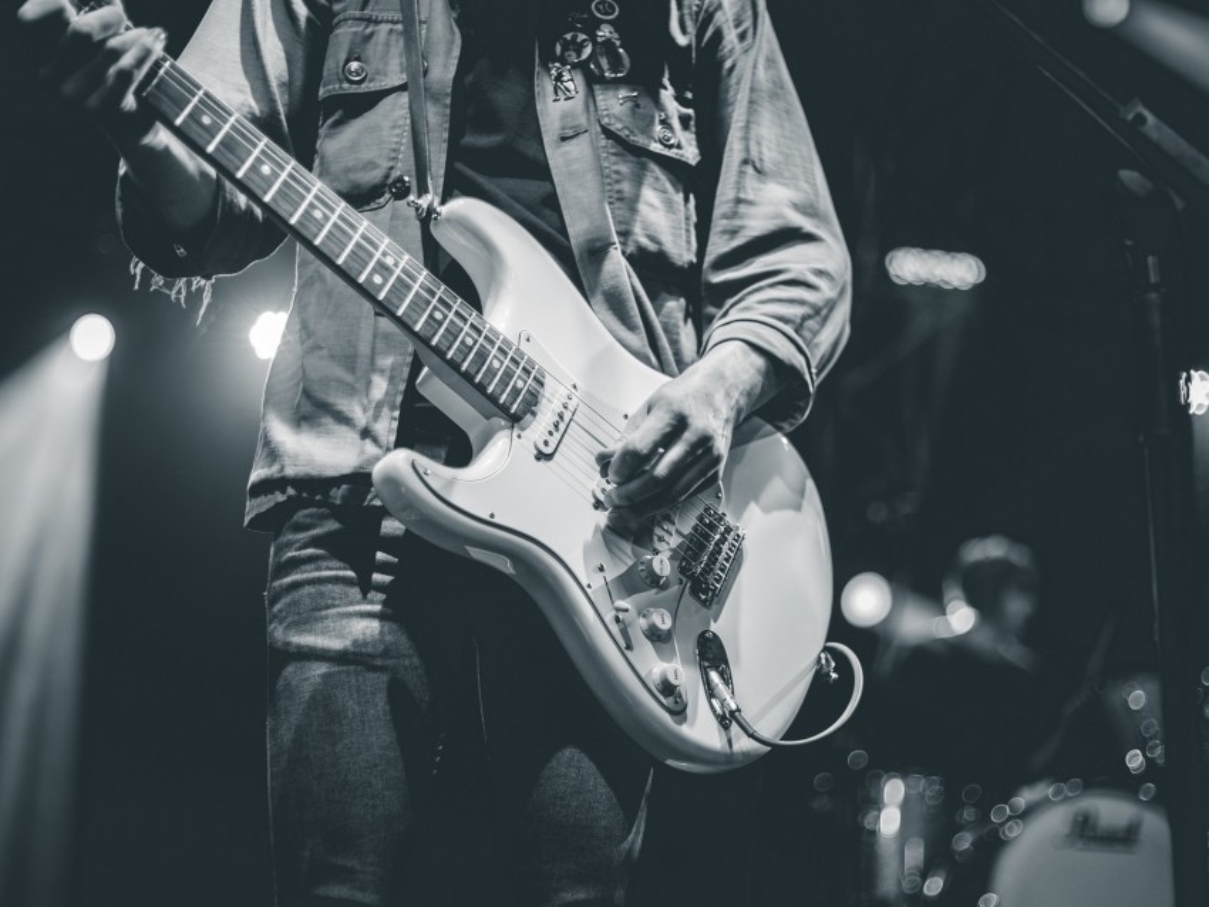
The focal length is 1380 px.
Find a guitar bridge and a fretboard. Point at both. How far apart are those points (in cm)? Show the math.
Guitar bridge: pixel (710, 555), depth ≈ 112.2 cm
Fretboard: pixel (346, 240), depth ≈ 100.2 cm
Offset across the image ≈ 36.1 cm
Depth offset = 112.2 − 100.2 = 12.0 cm
Distance = √(offset across the image² + depth offset²) = √(36.1² + 12.0²) = 38.0 cm
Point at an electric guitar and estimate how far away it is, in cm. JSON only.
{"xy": [548, 471], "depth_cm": 105.0}
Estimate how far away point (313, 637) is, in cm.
98.5
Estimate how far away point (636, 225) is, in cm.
117.7
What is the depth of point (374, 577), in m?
1.003
